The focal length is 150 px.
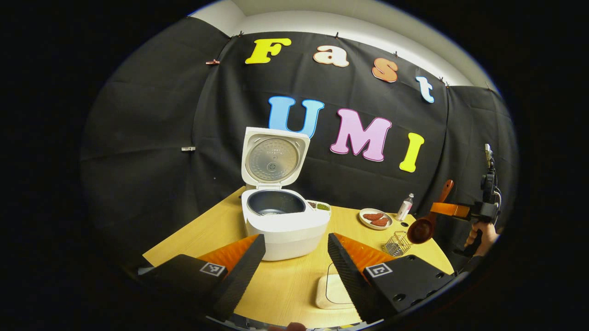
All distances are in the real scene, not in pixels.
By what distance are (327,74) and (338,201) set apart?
3.007ft

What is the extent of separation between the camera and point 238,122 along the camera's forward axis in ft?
2.638

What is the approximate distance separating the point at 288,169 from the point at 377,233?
54.2 centimetres

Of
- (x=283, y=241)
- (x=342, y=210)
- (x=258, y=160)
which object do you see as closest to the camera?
(x=283, y=241)

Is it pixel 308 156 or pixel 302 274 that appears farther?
pixel 308 156

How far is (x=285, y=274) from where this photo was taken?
312mm

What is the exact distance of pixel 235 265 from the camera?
0.259 ft

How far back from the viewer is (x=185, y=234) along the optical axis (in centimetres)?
36.2

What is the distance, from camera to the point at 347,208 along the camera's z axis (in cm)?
82.4

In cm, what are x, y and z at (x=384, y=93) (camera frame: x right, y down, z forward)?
(57.2, -55.0, 69.3)

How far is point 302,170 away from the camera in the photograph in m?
0.882

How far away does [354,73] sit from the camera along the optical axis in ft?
2.243

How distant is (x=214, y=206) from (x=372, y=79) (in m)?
1.230

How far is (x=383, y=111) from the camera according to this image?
0.730 meters

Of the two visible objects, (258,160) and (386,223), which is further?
(386,223)

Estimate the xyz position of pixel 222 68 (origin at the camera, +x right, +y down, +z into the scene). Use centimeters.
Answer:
(-49.8, -78.9, 68.7)

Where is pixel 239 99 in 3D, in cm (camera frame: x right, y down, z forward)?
(-34.9, -49.1, 76.9)

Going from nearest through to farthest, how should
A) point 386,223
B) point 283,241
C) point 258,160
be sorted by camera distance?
point 283,241, point 258,160, point 386,223

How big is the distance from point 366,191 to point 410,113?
27.31 inches

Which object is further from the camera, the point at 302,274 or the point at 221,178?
the point at 221,178

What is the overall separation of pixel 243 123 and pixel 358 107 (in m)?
0.702

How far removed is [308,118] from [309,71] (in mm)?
356

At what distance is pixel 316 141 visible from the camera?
0.833 m
